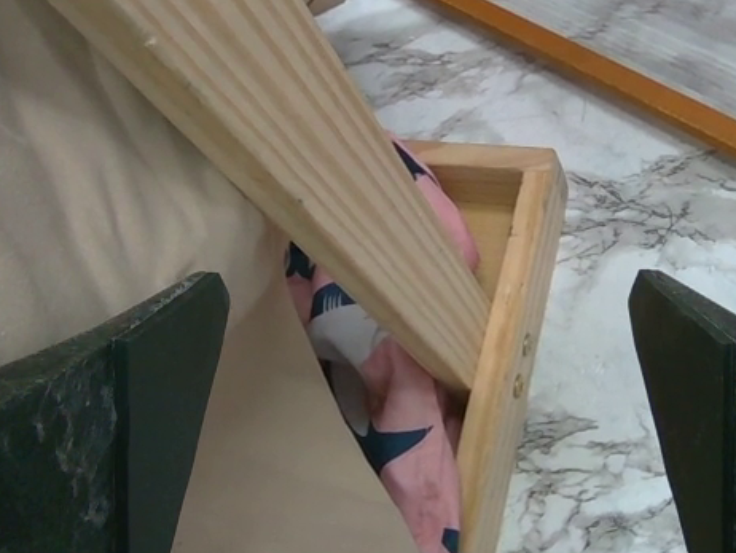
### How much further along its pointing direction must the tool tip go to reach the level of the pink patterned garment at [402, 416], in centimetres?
5 cm

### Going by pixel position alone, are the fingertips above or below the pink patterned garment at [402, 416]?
above

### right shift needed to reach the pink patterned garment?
no

